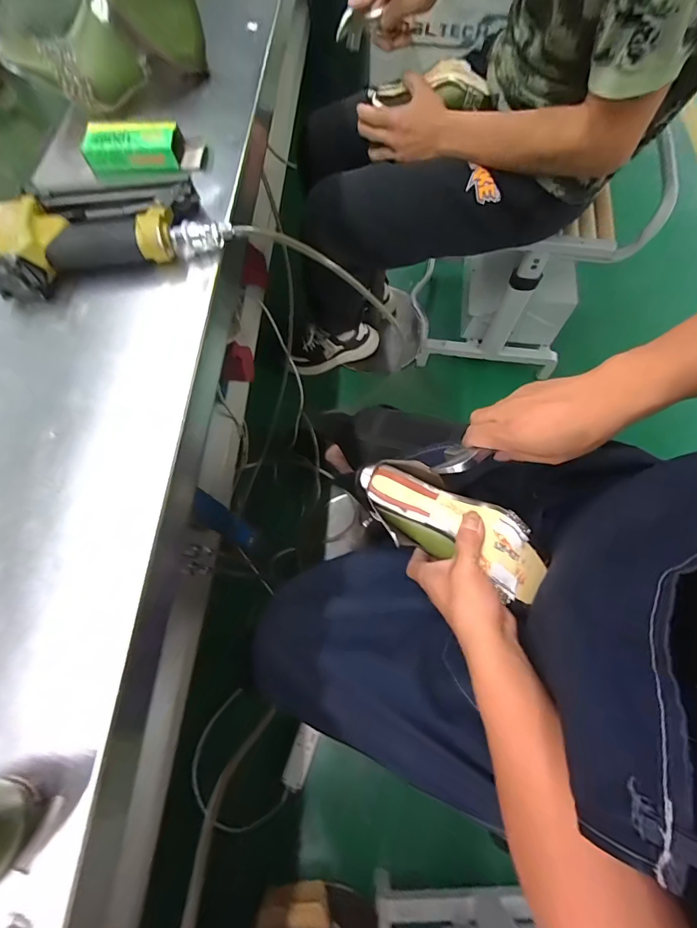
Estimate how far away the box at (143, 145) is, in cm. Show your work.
Edge pixels: (80, 149), (208, 149)
Real span ≈ 15.2 cm
Apparent span = 208 - 80 = 128 px
Focal length ≈ 390 px
Depth = focal length * real span / apparent span = 390 * 15.2 / 128 = 46.3 cm
